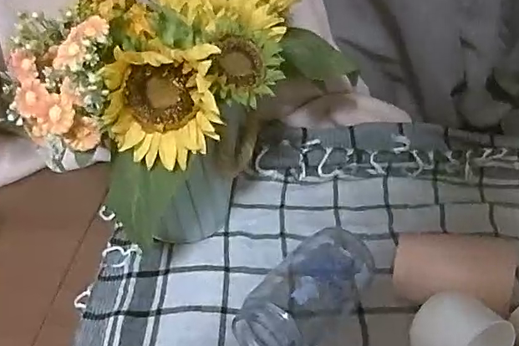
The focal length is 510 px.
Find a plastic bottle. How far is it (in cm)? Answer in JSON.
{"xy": [321, 280], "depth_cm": 38.4}
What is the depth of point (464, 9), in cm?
48.6
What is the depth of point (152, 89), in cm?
36.4
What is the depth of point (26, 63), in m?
0.355
